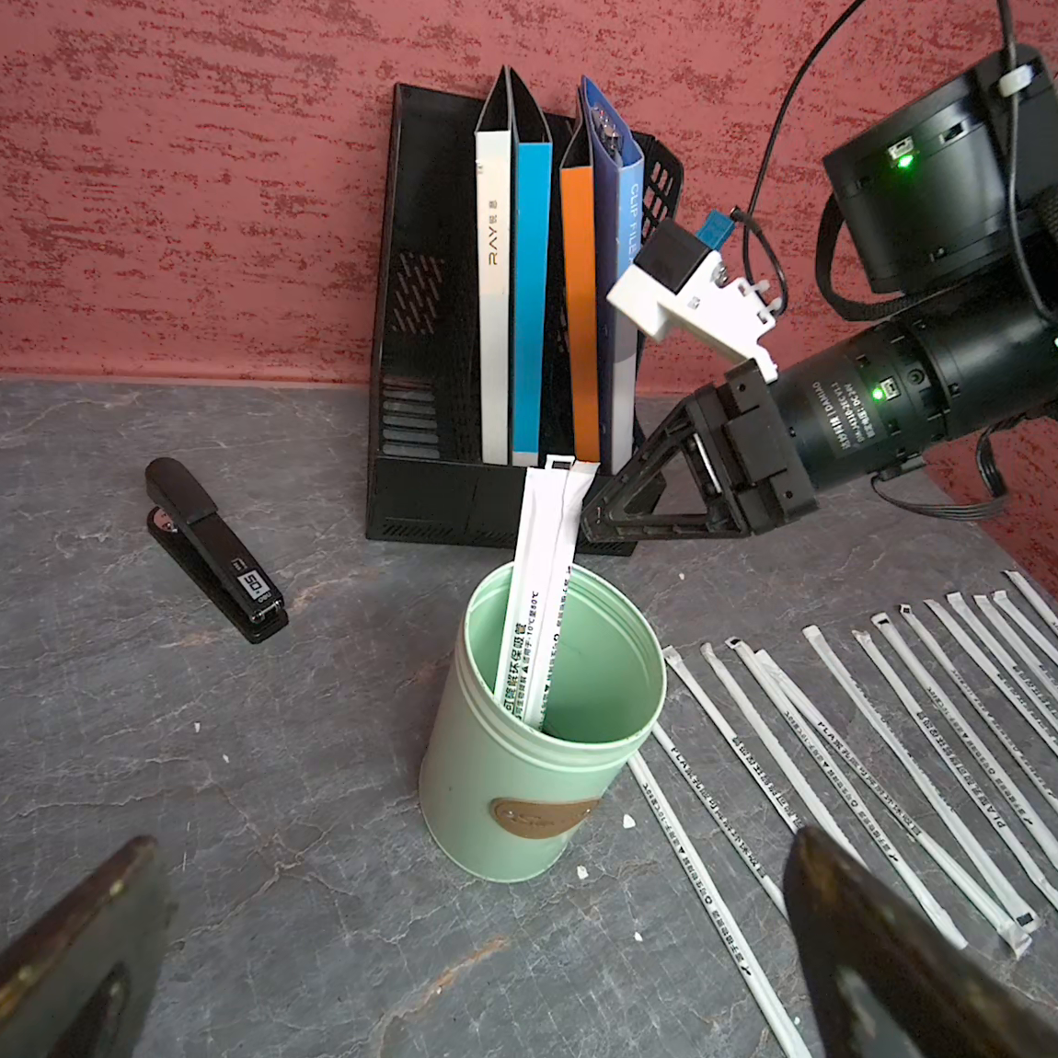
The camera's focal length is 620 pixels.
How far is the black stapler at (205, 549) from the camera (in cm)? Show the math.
Physical span ≈ 14.8 cm
Endpoints: (146, 470), (270, 635)
Span in the image = sqrt((270 - 146)^2 + (635 - 470)^2) = 206 px
Depth = focal length * physical span / span in the image = 620 * 14.8 / 206 = 44.5 cm
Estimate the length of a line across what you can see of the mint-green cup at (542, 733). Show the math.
Physical span ≈ 18.2 cm
Endpoints: (502, 882), (586, 570)
Span in the image = sqrt((586 - 502)^2 + (882 - 570)^2) = 323 px
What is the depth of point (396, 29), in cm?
51.5
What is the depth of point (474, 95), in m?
0.56
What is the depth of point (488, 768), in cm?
30.9
